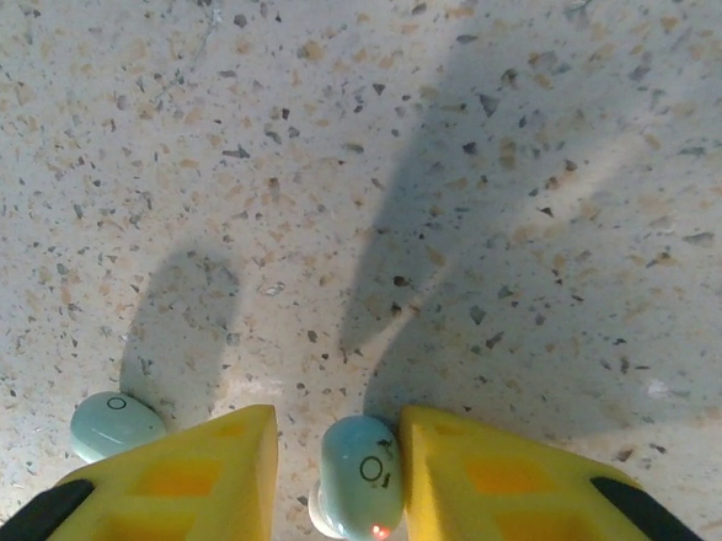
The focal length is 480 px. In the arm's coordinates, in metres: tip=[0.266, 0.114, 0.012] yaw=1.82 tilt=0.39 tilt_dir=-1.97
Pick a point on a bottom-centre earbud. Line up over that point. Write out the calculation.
Bottom-centre earbud: pixel (357, 501)
Going straight down, the gripper lands at: (337, 429)
Gap right in the picture ≈ 0.007 m
Gap up in the picture ≈ -0.007 m
Picture right, in the arm's axes = (cos(yaw), sin(yaw)) = (cos(1.82), sin(1.82)) = (-0.247, 0.969)
Picture up, in the arm's axes = (-sin(yaw), cos(yaw)) = (-0.969, -0.247)
Move = gap right × picture right + gap up × picture up = 0.007 × (-0.247, 0.969) + (-0.007) × (-0.969, -0.247) = (0.005, 0.009) m
New position = tip + move = (0.266, 0.114) + (0.005, 0.009) = (0.271, 0.123) m
Length of the move = √(0.005² + 0.009²) = 0.010 m
Lined up to begin with (within 0.02 m)? 0.010 < 0.02, so yes
